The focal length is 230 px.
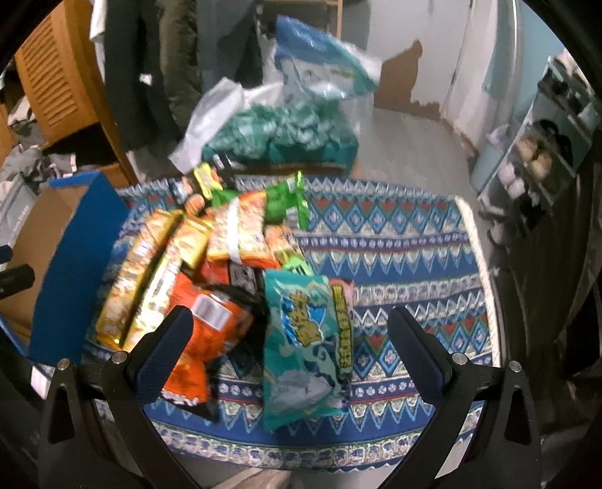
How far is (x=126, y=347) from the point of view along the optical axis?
0.653 feet

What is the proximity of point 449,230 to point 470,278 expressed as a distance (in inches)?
3.37

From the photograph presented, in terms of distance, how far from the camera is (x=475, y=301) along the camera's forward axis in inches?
9.82

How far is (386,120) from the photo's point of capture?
4.114 feet

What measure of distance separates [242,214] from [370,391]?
25.0cm

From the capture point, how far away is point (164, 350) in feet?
0.241

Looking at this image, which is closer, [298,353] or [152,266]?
[298,353]

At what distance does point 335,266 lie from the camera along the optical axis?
314 mm

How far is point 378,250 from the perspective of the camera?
325mm

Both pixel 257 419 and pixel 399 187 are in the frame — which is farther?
pixel 399 187

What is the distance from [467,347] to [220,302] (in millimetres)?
318

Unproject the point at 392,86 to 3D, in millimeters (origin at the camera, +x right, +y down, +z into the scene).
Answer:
(684, -1064, 1204)

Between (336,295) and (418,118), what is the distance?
169.2 centimetres

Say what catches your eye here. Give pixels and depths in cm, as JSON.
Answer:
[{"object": "teal bag", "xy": [305, 346], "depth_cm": 20.2}]

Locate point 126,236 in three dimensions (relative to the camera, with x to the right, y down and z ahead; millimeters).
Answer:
(-265, -11, 306)

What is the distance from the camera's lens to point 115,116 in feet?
1.419

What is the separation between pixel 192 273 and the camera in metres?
0.242

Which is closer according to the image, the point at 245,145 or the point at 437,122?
the point at 245,145
